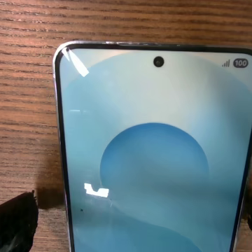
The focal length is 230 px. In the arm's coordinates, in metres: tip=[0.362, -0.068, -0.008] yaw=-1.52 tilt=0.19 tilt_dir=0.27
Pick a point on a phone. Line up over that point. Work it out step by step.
Phone: pixel (157, 154)
Spot straight below the gripper: (145, 207)
Offset right in the picture ≈ 0.004 m
Offset up in the picture ≈ 0.025 m
Picture right, in the arm's axes = (cos(yaw), sin(yaw)) = (cos(-1.52), sin(-1.52)) = (0.051, -0.999)
Picture up, in the arm's axes = (-sin(yaw), cos(yaw)) = (0.999, 0.051)
Move = offset right × picture right + offset up × picture up = 0.004 × (0.051, -0.999) + 0.025 × (0.999, 0.051) = (0.025, -0.003) m
Goal = tip + move = (0.362, -0.068) + (0.025, -0.003) = (0.387, -0.071) m
Distance to move = √(0.025² + (-0.003)²) = 0.025 m
Lined up already (within 0.02 m)? 0.025 ≥ 0.02, so no
